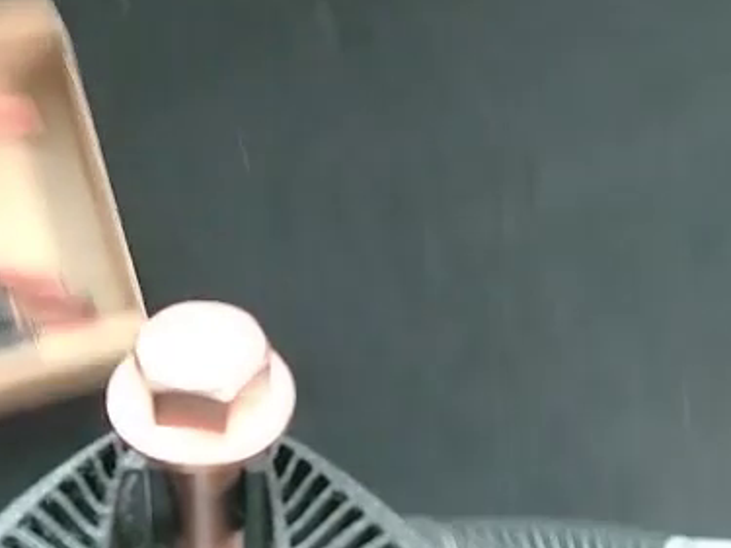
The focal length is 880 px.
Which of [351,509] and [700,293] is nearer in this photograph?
[351,509]

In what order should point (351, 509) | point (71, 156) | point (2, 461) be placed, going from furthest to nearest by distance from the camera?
point (71, 156)
point (2, 461)
point (351, 509)

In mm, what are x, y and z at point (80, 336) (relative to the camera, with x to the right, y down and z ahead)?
(-113, 24, 340)

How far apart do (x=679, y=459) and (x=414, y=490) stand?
4.60 inches

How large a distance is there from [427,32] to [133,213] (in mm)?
179

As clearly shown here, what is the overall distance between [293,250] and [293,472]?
28.1 cm

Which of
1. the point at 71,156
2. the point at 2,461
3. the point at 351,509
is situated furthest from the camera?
the point at 71,156

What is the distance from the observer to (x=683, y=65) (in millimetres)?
478

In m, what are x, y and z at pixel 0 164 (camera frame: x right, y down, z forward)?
(-0.160, -0.048, 0.382)

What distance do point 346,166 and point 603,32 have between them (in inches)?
6.44

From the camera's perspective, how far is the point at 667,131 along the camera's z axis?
1.502ft

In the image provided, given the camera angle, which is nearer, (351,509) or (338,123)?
(351,509)

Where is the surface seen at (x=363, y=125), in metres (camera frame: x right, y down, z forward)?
(-0.001, -0.070, 0.427)

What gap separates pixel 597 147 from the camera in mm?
446

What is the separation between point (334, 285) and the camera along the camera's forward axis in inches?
15.26

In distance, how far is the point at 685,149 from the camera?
0.46 meters

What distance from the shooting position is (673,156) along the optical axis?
452 mm

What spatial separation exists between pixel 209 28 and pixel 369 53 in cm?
7.9

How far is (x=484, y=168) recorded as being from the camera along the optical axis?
429 millimetres

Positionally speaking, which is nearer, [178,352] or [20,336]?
[178,352]

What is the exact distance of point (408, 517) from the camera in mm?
343

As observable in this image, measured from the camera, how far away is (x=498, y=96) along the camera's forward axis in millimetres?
449

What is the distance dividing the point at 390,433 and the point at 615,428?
3.85 inches
